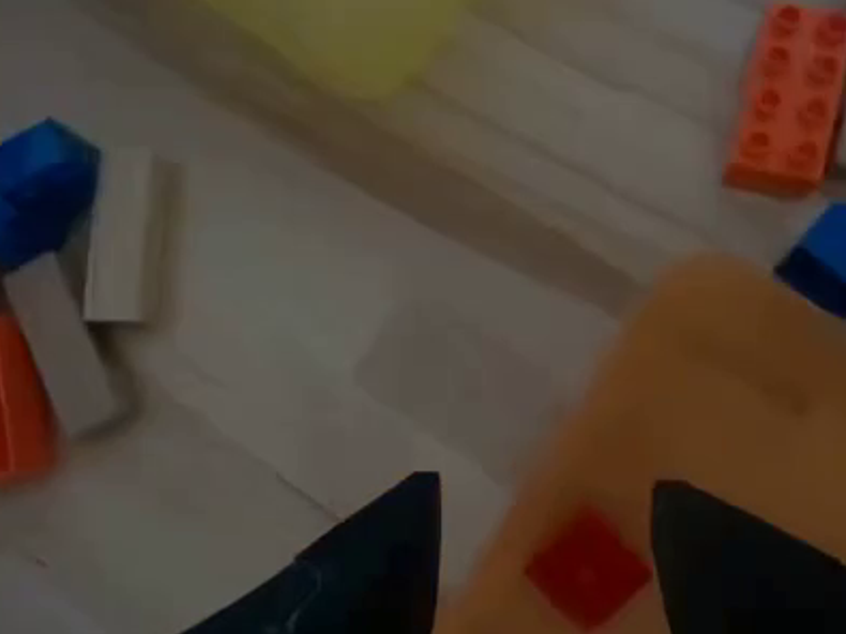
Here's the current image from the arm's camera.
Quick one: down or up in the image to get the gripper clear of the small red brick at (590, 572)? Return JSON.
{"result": "up"}

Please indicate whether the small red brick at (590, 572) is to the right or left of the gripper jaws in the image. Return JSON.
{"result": "right"}

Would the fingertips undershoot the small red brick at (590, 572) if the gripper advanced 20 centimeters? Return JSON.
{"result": false}

